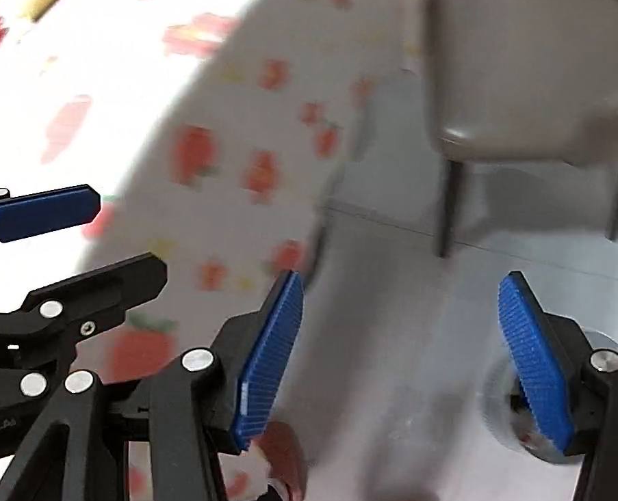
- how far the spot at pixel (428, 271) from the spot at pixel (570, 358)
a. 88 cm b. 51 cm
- a
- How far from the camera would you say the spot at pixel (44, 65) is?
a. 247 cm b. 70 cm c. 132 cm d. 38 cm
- d
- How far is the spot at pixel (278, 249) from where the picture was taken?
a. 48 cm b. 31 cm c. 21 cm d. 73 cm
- a
